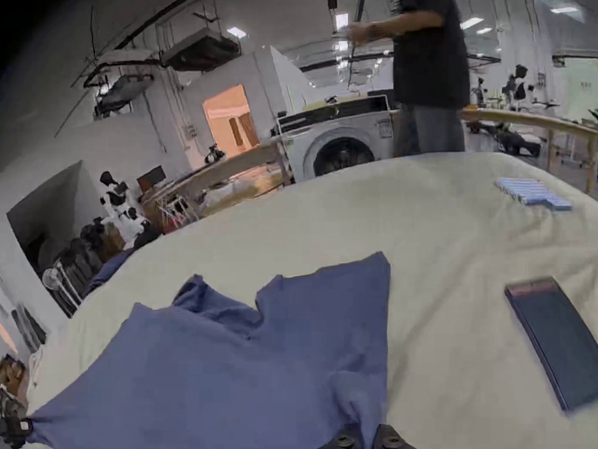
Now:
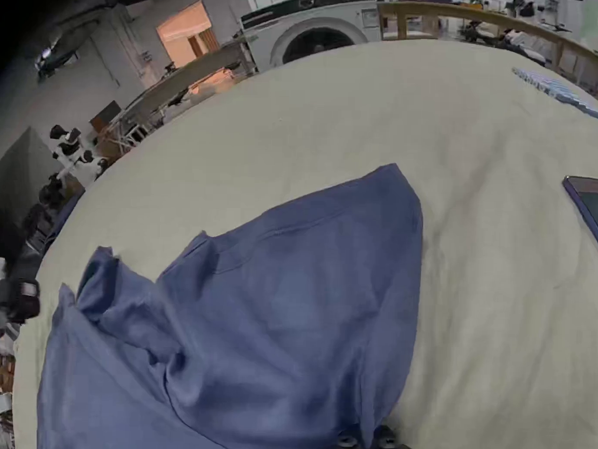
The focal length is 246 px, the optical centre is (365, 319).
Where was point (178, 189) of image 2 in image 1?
[232, 289]
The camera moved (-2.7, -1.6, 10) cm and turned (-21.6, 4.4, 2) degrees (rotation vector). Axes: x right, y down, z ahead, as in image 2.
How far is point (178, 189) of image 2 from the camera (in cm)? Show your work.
In image 1: (232, 289)
Lens distortion: too large to triangulate
Depth by eye ≈ 22.1 cm
